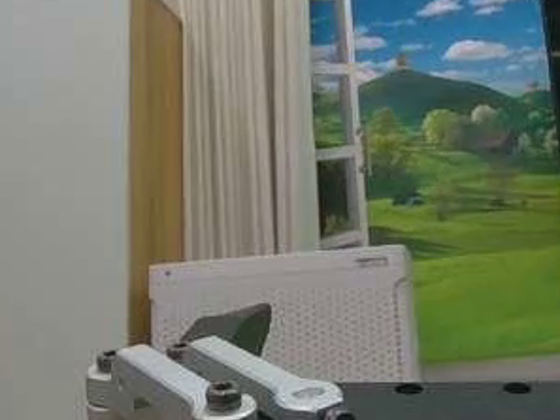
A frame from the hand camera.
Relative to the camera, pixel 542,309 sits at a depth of 77.0in.
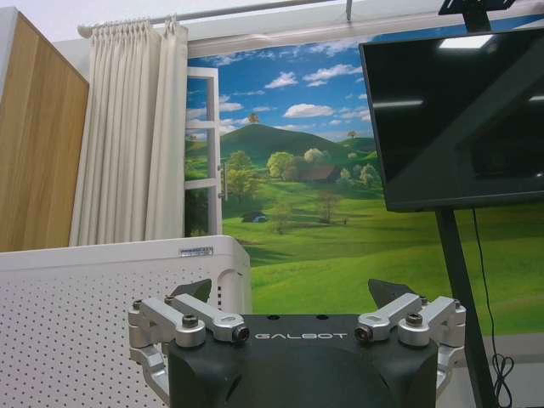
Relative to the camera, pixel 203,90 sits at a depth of 55.2in.
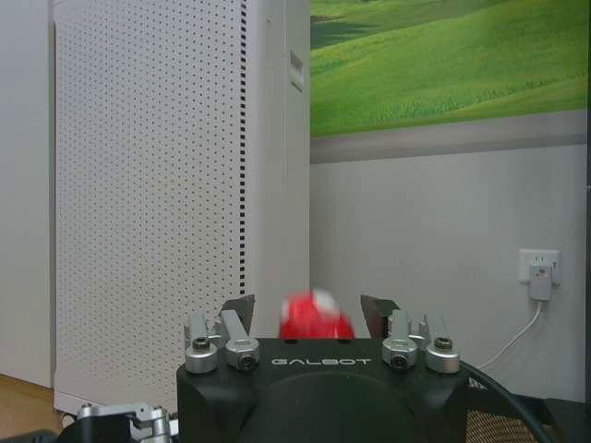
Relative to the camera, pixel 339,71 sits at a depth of 43.1in.
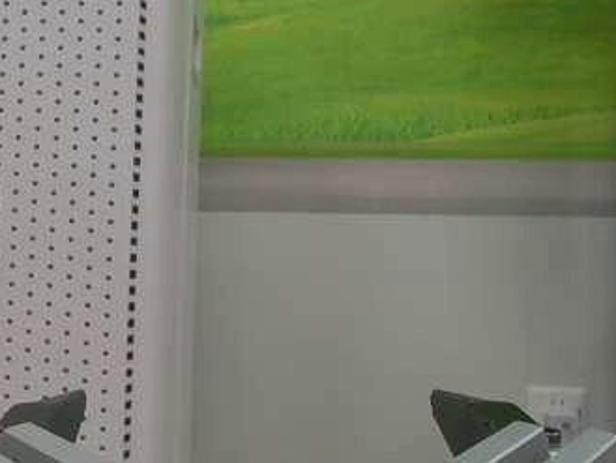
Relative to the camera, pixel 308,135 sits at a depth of 45.3in.
